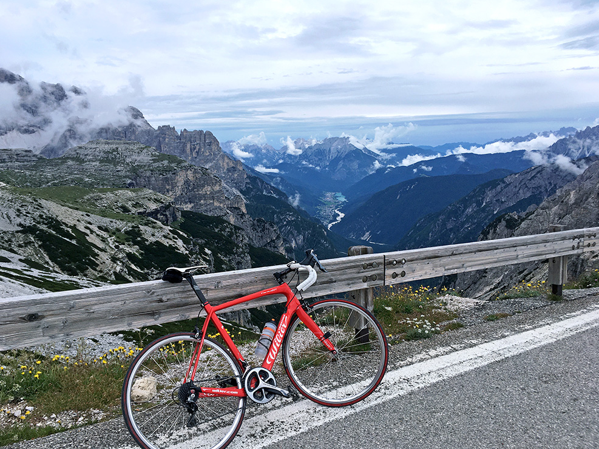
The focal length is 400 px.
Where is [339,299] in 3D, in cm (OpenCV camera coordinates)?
(44, 83, 442)

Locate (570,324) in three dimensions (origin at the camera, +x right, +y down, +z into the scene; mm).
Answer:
(4304, 1589, 6365)

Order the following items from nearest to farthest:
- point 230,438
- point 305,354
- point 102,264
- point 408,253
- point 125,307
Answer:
point 230,438, point 125,307, point 305,354, point 408,253, point 102,264

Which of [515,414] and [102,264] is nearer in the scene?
[515,414]

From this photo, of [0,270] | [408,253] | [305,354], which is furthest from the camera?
[0,270]

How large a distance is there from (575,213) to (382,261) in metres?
54.0

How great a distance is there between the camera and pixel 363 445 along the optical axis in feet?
11.3

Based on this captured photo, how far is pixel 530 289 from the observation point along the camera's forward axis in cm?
863

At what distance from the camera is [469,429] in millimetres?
3645

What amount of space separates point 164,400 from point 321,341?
1741 mm

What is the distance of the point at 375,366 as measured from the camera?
450 centimetres

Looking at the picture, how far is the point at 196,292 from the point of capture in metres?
4.05

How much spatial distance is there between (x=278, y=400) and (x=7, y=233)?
87.1 metres

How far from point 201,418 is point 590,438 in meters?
3.47

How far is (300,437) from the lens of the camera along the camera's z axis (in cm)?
357

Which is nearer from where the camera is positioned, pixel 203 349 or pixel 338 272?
pixel 203 349

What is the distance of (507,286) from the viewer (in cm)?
2746

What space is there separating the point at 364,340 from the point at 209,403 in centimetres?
212

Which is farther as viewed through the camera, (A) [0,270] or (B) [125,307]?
(A) [0,270]

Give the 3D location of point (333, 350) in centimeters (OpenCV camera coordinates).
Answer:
(39, 145, 461)

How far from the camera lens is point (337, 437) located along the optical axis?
3569 millimetres

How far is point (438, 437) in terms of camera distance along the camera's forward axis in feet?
11.6

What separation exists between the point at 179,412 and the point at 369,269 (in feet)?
10.2
